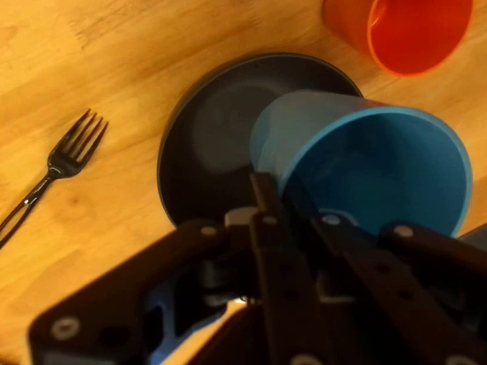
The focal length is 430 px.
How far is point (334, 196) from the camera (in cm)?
23.1
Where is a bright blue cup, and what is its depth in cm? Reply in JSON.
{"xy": [381, 176], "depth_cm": 21.7}
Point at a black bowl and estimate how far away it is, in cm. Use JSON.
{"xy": [204, 134], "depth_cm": 37.2}
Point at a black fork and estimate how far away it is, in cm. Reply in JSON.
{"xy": [41, 188], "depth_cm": 36.6}
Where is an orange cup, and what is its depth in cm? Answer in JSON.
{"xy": [423, 17], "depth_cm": 32.0}
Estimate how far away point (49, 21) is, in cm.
31.7
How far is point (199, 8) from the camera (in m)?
0.334
